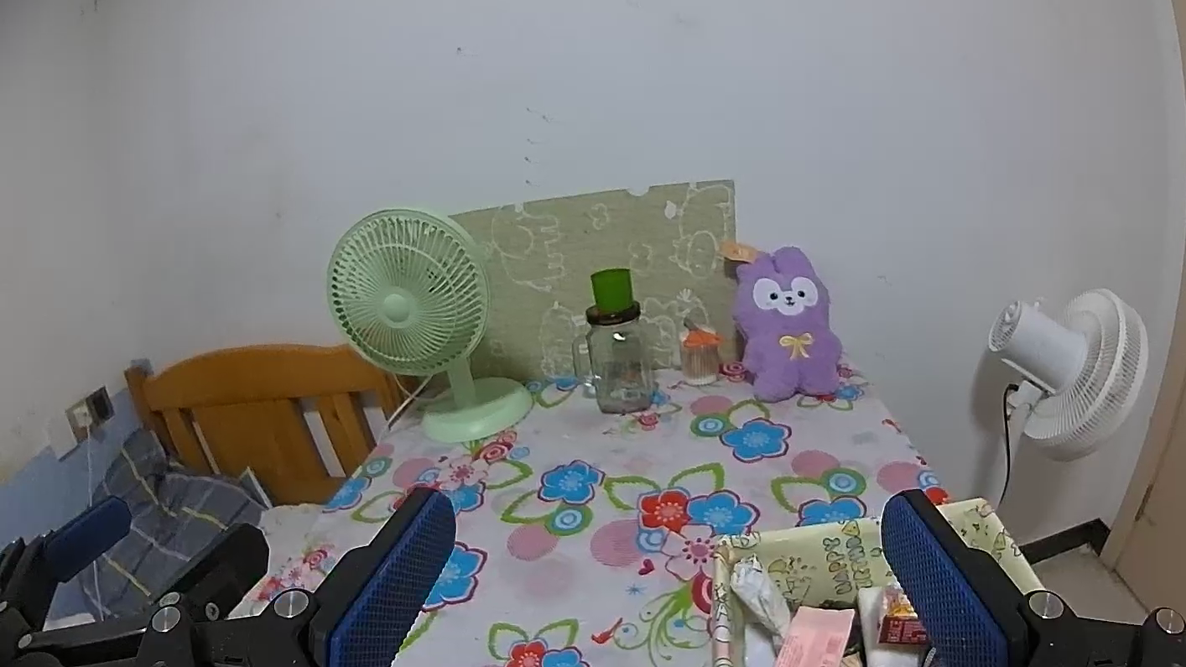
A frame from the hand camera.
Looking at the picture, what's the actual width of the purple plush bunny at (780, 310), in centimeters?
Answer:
approx. 12.1 cm
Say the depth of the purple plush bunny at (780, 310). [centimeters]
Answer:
approx. 68.5 cm
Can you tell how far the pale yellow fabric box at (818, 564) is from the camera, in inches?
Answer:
approx. 12.4 in
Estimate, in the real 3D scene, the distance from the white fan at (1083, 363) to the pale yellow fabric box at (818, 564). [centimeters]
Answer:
approx. 62.7 cm
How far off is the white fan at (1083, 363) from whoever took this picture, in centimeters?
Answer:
approx. 60.7 cm
